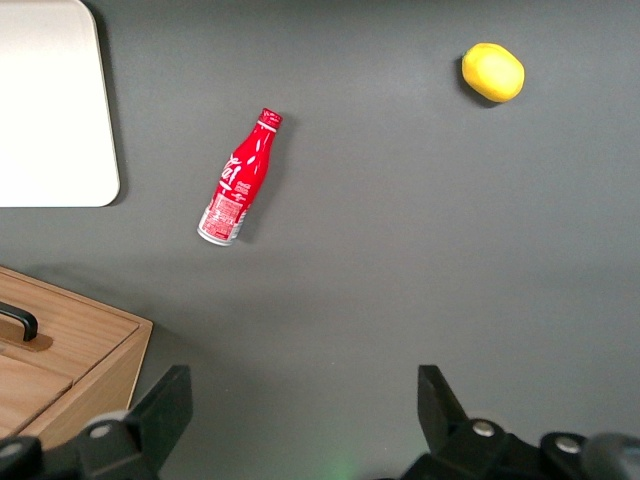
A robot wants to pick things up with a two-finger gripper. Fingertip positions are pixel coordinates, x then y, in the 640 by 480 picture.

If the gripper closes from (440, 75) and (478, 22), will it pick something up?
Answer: No

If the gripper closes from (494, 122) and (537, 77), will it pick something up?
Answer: No

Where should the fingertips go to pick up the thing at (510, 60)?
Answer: [[470, 99], [508, 47]]

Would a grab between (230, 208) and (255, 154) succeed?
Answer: No

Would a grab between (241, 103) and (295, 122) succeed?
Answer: No

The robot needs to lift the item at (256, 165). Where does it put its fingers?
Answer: [[220, 165], [268, 190]]

